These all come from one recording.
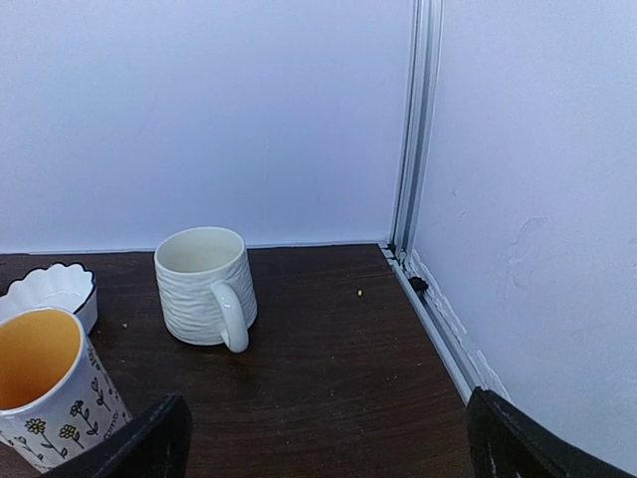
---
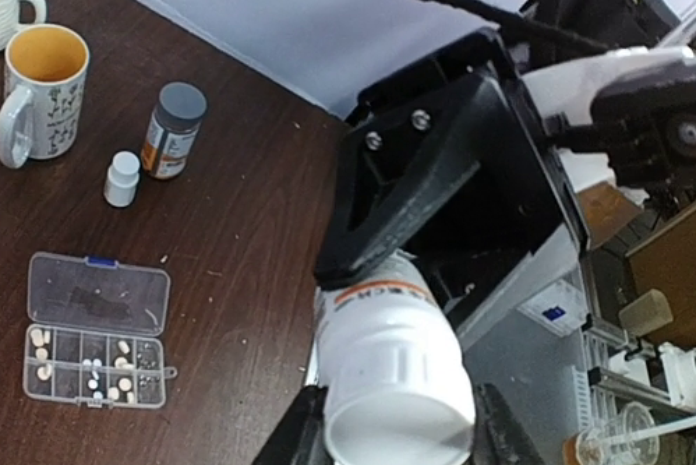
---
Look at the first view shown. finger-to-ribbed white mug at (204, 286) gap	21cm
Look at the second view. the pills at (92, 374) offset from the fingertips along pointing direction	15cm
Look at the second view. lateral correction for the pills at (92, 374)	left
